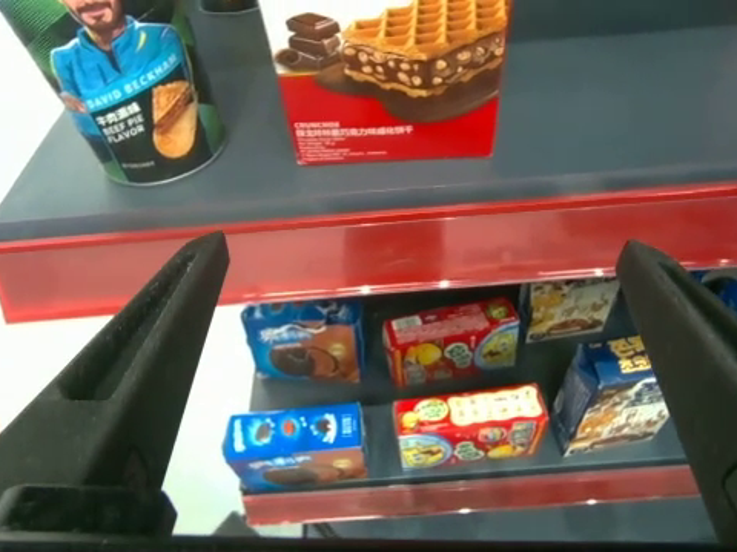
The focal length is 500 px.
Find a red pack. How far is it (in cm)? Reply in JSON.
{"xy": [485, 423], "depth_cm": 47.6}
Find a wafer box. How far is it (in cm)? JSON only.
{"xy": [387, 63], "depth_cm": 20.6}
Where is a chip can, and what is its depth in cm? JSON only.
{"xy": [111, 46], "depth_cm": 20.1}
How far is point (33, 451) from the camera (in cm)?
7.1
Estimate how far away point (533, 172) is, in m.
0.23
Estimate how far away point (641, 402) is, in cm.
46.1
